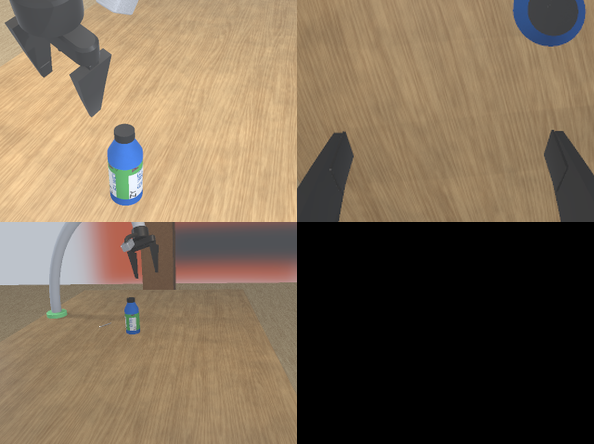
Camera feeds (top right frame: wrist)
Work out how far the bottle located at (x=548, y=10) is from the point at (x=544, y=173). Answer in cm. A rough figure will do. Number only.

23

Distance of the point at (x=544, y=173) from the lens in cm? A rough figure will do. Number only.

33

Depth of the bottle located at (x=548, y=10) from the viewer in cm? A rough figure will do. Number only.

15

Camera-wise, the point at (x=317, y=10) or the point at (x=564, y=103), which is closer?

point at (x=564, y=103)

